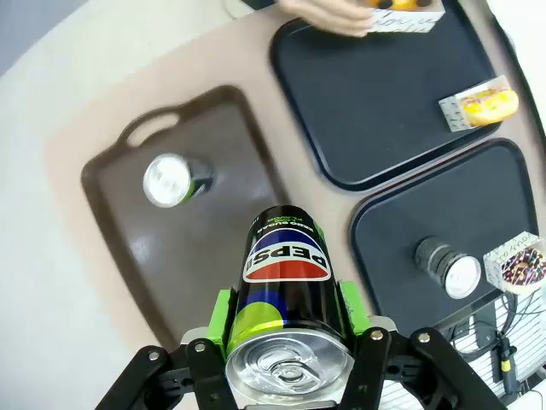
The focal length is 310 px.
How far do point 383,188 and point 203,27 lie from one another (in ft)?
1.166

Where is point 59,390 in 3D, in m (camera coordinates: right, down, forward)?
(-0.554, 0.470, 0.561)

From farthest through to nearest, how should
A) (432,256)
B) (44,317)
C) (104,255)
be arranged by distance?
1. (44,317)
2. (104,255)
3. (432,256)

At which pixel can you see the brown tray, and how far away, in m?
(112,222), 0.444 m

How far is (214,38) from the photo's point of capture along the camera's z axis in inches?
15.74

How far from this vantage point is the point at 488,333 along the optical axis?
1.970ft

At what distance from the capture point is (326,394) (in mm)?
110

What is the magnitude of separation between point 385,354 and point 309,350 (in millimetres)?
27

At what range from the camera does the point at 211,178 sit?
0.415m

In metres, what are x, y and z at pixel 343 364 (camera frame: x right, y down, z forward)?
(0.026, 0.057, 0.103)

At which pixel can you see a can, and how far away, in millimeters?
(286, 282), 125 millimeters

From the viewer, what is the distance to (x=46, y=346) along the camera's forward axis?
0.528 m

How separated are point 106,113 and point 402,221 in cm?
48.3

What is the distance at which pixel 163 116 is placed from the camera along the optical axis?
16.44 inches

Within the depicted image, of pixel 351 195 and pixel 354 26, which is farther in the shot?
pixel 351 195

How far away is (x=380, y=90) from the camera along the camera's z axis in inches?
15.67

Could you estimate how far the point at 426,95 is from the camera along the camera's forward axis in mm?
395

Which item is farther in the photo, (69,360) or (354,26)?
(69,360)

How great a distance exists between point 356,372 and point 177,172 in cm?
27.7
